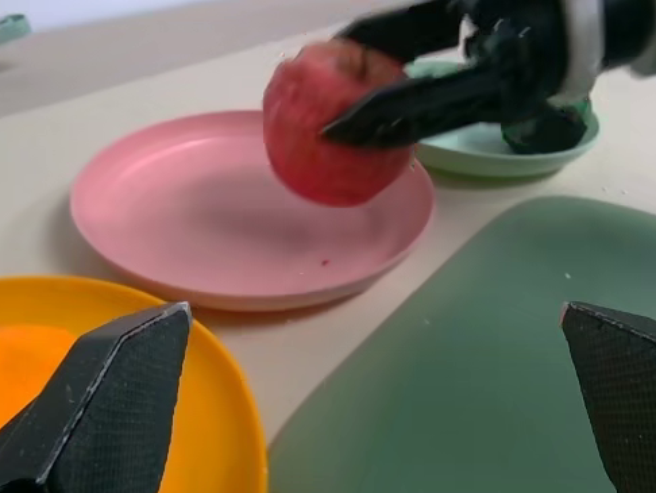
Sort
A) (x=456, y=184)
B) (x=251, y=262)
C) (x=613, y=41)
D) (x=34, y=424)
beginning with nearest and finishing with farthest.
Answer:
(x=34, y=424)
(x=613, y=41)
(x=251, y=262)
(x=456, y=184)

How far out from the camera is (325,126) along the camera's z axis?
230mm

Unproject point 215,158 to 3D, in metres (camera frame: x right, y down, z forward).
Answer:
(-0.072, -0.056, 0.344)

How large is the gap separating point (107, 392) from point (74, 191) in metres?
0.242

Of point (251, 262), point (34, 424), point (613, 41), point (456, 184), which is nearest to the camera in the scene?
point (34, 424)

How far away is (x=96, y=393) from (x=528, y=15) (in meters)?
0.207

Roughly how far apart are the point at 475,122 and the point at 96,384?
0.640 feet

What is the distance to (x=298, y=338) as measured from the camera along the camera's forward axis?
0.229 meters

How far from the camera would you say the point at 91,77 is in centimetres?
46.7

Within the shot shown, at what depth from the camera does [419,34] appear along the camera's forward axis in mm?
278

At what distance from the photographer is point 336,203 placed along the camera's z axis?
0.263 m

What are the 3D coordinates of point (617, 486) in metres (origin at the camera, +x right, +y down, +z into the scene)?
(0.046, 0.038, 0.081)

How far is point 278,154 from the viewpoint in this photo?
250 millimetres

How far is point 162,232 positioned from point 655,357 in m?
0.244

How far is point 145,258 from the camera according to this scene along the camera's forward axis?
256mm

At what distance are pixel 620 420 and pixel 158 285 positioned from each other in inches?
7.35

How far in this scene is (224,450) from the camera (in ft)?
0.550

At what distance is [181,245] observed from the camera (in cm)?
27.1

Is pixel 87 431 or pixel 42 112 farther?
pixel 42 112

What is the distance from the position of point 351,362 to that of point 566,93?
0.463 feet

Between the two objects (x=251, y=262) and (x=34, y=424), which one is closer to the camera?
(x=34, y=424)

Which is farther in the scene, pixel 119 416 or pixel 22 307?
pixel 22 307

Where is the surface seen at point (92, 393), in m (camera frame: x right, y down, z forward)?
(-0.029, 0.018, 0.065)
